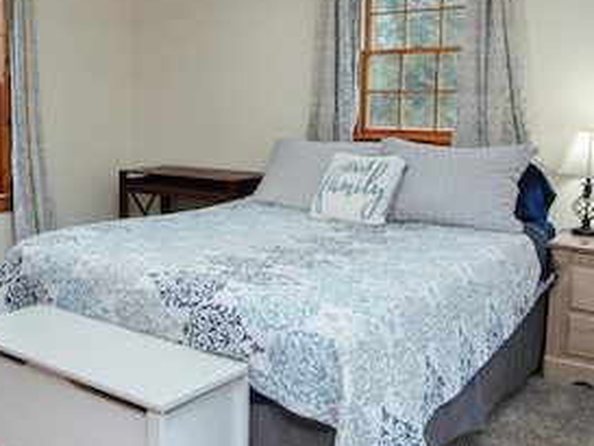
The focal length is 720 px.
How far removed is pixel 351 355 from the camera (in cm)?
209

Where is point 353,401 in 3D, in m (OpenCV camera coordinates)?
(0.14, 0.48, 2.08)

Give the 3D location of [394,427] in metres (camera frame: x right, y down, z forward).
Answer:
(0.26, 0.58, 2.23)

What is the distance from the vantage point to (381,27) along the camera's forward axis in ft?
14.7

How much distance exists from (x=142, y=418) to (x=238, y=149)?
3.21 m

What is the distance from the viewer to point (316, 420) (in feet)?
7.02

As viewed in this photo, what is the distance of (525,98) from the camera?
404cm

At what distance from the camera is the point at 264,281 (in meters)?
2.44

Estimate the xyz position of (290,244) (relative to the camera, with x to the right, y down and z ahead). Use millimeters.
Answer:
(-40, 86, 3075)

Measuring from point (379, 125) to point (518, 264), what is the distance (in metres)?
1.54

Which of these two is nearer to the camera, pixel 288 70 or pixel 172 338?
pixel 172 338

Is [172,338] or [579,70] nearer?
[172,338]

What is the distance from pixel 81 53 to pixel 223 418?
140 inches

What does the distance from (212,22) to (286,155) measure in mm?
1352

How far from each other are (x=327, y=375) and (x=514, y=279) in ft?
4.46

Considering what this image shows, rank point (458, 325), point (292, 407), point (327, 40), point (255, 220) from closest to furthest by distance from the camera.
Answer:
point (292, 407), point (458, 325), point (255, 220), point (327, 40)

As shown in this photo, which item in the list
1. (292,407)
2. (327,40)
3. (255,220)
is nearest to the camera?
(292,407)

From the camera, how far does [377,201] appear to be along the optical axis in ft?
11.9

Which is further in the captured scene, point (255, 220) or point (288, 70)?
point (288, 70)

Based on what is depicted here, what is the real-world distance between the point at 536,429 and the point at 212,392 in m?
1.57

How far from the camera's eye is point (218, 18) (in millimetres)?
4935

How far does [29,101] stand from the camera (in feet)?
14.6

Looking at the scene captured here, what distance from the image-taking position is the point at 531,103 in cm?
405
